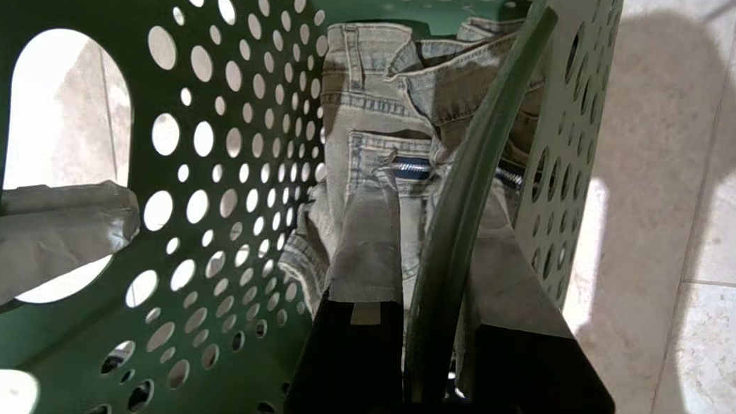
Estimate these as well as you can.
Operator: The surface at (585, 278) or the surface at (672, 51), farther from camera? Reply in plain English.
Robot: The surface at (585, 278) is further.
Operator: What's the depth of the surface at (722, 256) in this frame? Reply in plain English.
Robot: 44.2 centimetres or so.
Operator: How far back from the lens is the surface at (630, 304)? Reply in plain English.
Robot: Estimated at 47.6 centimetres.
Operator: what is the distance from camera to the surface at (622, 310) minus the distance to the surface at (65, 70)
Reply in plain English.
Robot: I'd say -9.5 centimetres.
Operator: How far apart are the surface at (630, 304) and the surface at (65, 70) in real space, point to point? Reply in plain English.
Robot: approx 71.9 centimetres
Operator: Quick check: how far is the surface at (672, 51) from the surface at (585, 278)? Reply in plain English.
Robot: My estimate is 24.2 centimetres.
